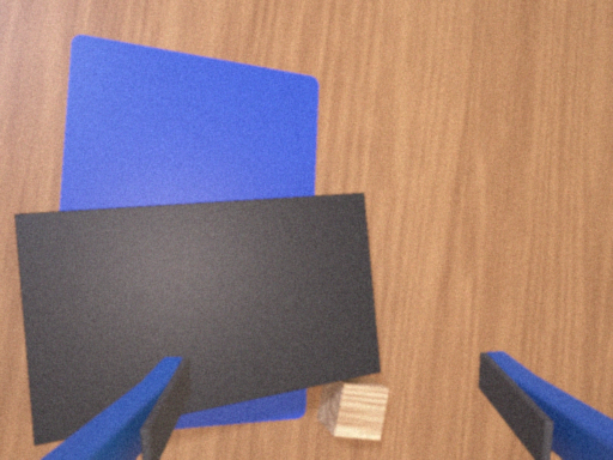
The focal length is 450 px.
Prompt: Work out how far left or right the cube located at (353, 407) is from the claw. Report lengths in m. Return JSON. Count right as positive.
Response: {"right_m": 0.033}

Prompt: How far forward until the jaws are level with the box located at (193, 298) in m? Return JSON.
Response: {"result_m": 0.178}

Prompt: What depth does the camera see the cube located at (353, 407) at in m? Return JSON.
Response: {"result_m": 0.376}

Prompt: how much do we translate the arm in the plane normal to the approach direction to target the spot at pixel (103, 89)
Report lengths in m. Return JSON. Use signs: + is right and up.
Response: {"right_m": -0.169, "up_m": 0.123}

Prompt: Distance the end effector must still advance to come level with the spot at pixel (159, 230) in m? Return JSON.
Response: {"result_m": 0.180}

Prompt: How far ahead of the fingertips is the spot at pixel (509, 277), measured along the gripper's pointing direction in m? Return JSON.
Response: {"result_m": 0.339}

